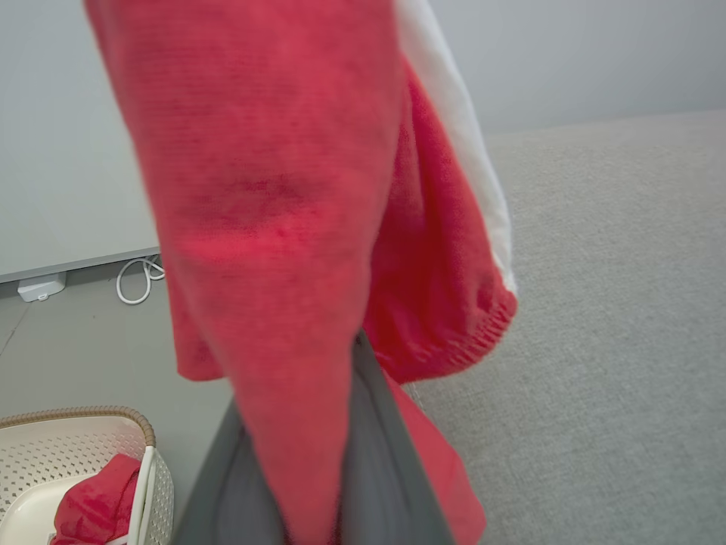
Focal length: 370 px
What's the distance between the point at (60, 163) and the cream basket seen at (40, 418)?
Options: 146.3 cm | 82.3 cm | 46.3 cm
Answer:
46.3 cm
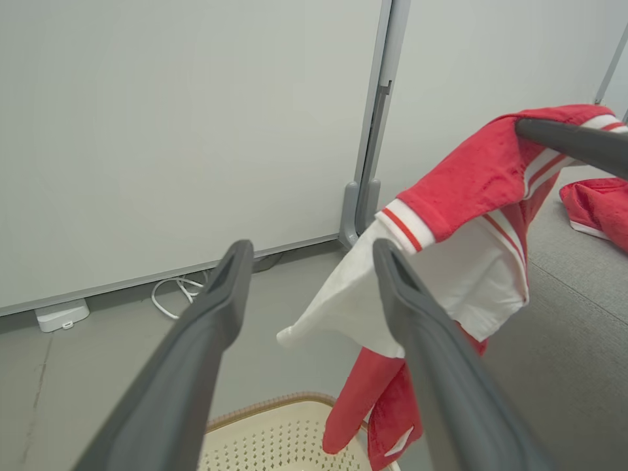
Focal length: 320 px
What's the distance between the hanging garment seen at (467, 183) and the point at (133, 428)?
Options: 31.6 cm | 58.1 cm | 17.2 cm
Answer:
17.2 cm
